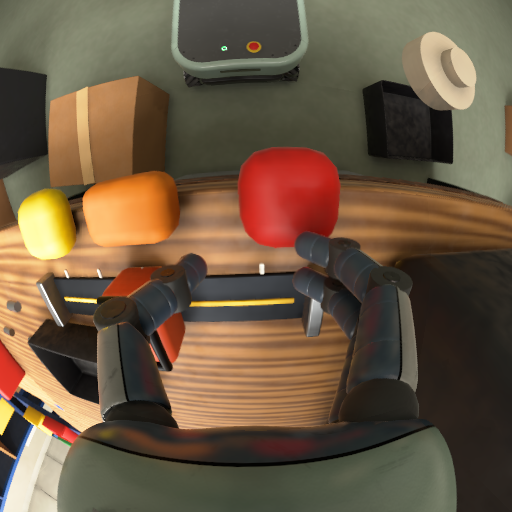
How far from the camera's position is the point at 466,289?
0.382 ft

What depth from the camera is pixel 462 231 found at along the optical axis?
0.609 ft

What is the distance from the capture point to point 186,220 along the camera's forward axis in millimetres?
178

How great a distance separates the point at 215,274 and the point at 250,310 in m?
0.05

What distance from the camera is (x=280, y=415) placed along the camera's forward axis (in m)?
0.35

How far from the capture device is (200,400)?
315 mm

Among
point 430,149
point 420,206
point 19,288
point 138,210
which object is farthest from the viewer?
point 430,149

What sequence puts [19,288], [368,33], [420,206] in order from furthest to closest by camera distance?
[368,33]
[19,288]
[420,206]

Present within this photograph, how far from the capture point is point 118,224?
13.2 centimetres

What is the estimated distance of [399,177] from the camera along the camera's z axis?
0.96 metres

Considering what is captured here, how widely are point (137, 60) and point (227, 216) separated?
116.3cm

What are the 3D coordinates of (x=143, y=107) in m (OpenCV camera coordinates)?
(-0.395, -0.522, 0.589)

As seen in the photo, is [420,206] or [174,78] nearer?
[420,206]

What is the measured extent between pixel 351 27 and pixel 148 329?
1.36 metres

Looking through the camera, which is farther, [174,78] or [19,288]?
[174,78]

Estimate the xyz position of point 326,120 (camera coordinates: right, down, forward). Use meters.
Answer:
(0.320, -0.615, 0.845)

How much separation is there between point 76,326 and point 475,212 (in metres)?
0.55

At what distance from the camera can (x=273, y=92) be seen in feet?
2.59

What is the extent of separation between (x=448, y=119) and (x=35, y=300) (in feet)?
5.14

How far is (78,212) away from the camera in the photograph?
0.554 feet

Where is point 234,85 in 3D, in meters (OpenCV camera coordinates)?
(-0.094, -0.745, 0.770)

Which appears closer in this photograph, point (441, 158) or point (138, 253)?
point (138, 253)

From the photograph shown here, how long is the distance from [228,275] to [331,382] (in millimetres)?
251
